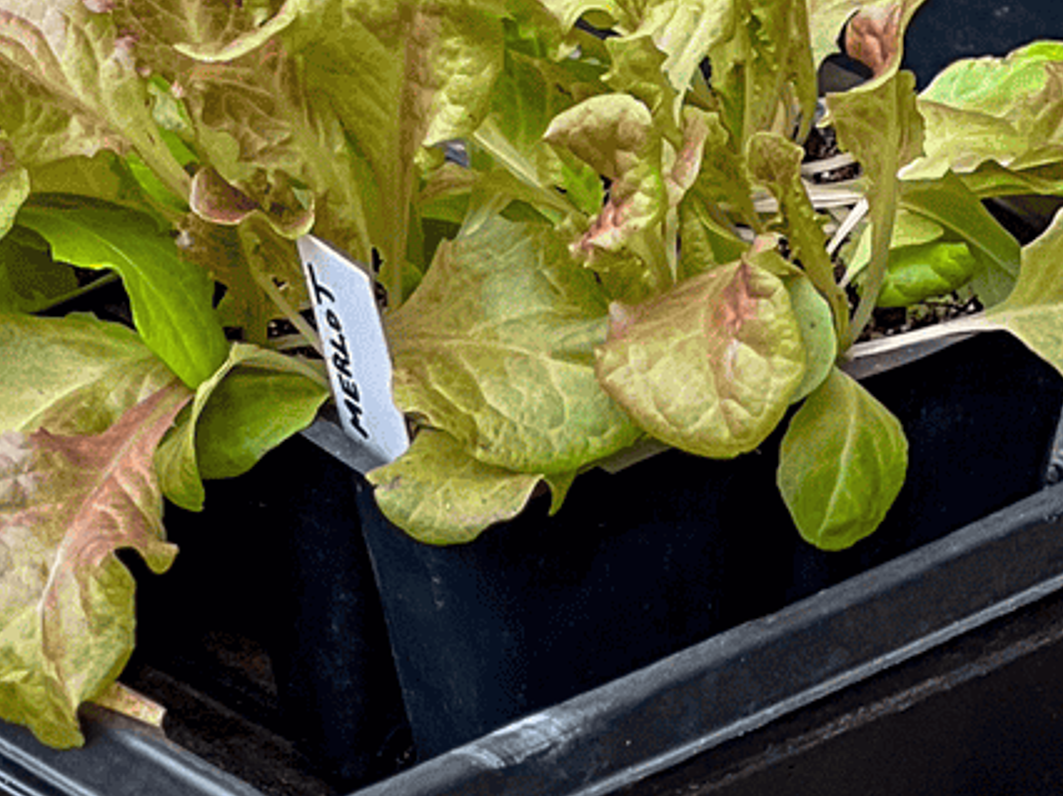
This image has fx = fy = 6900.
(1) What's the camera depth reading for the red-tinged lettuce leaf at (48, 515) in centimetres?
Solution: 109.3 centimeters.
